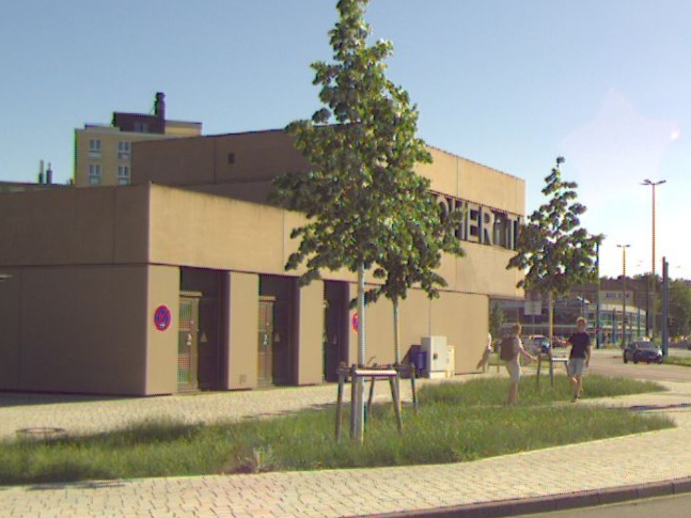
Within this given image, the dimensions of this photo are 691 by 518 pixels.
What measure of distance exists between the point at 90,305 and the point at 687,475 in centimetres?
1727

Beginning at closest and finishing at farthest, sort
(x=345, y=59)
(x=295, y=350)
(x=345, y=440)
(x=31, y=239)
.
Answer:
1. (x=345, y=440)
2. (x=345, y=59)
3. (x=31, y=239)
4. (x=295, y=350)

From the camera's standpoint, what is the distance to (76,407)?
67.4ft

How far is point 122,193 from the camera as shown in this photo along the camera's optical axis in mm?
24324

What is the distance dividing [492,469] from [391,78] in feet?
18.8

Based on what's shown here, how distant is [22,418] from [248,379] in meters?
8.71

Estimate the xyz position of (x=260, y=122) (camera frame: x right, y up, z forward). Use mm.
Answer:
(-2568, 4087, 33684)

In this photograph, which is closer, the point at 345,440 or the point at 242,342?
the point at 345,440

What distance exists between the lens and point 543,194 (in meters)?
26.8

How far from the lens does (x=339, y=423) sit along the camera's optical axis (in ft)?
49.0

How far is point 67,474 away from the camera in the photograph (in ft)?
36.3

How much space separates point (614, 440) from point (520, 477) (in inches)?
155

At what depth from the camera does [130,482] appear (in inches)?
411

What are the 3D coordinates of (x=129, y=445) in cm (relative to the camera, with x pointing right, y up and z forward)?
(-264, -225, 1348)

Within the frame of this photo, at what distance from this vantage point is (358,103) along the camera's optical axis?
1396cm

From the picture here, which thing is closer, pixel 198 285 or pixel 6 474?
pixel 6 474

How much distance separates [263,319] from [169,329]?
13.7 ft

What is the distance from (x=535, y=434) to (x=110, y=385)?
1309 cm

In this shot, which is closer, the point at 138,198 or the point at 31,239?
the point at 138,198

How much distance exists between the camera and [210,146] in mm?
34783

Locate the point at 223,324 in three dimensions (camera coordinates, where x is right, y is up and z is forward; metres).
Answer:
(-2.92, -1.54, 26.33)

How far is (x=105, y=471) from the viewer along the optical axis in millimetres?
11464

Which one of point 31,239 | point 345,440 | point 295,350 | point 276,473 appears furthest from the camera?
point 295,350
